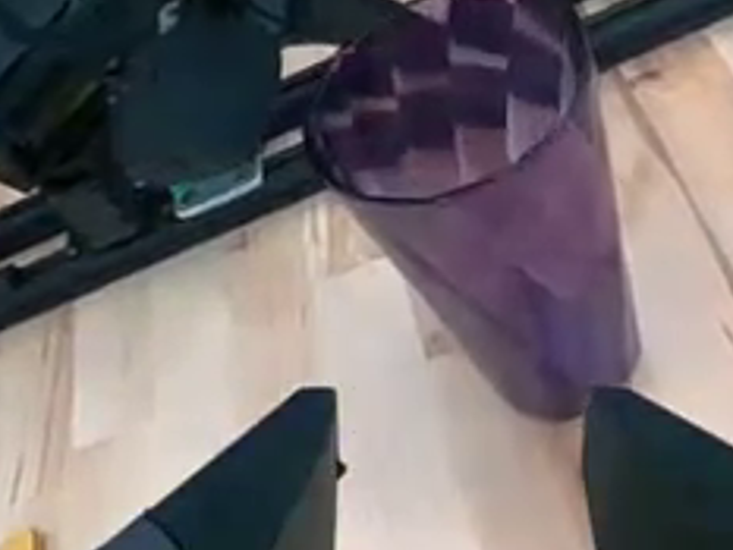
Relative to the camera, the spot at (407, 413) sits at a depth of 42.9 centimeters.
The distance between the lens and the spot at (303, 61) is 56.4 centimeters.
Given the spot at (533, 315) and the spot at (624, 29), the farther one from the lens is the spot at (624, 29).
